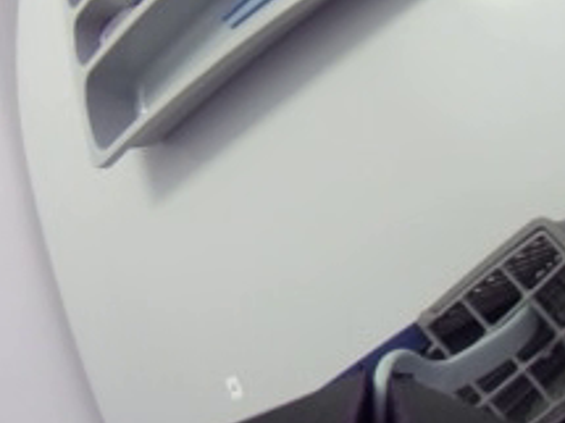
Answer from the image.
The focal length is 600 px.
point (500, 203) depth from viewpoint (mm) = 310
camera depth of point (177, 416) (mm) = 540
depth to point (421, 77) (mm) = 337
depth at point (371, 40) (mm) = 360
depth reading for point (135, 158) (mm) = 545
